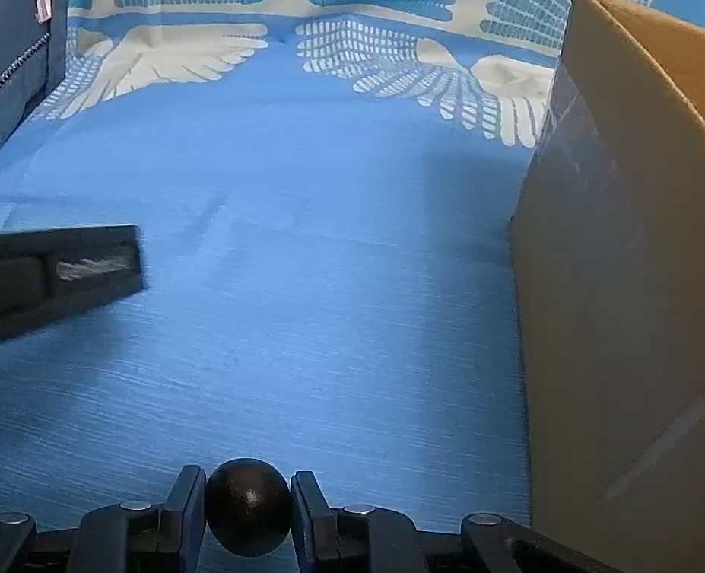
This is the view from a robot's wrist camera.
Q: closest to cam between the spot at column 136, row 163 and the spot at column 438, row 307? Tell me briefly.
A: the spot at column 438, row 307
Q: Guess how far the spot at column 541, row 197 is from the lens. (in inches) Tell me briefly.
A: The camera is 9.7 inches from the spot at column 541, row 197.
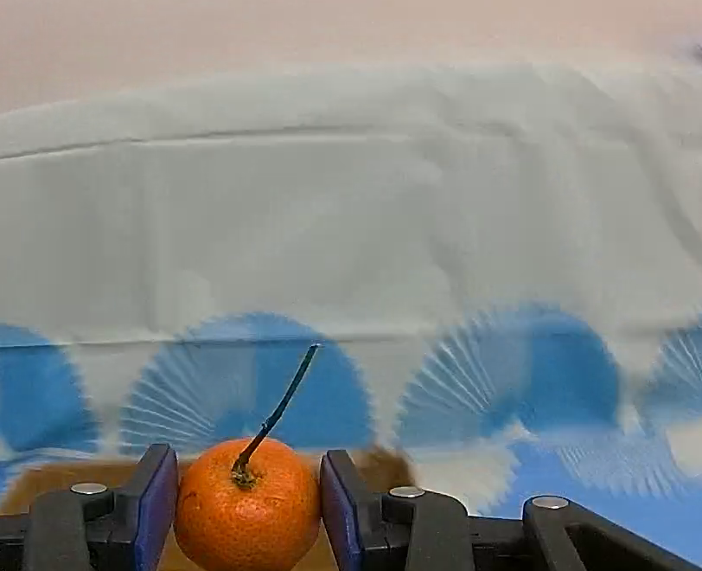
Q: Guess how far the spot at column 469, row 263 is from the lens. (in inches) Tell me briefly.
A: The camera is 27.4 inches from the spot at column 469, row 263.
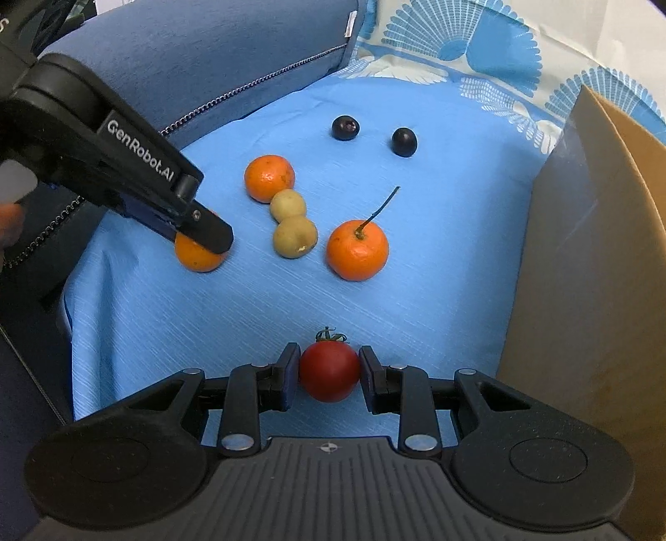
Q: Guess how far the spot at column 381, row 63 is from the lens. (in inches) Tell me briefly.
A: The camera is 17.5 inches from the spot at column 381, row 63.
